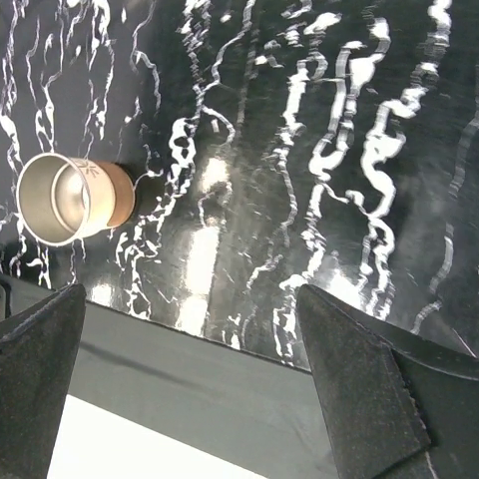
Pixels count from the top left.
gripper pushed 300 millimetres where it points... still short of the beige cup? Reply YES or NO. NO.
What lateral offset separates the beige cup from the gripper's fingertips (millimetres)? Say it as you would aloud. One hundred seventeen millimetres left.
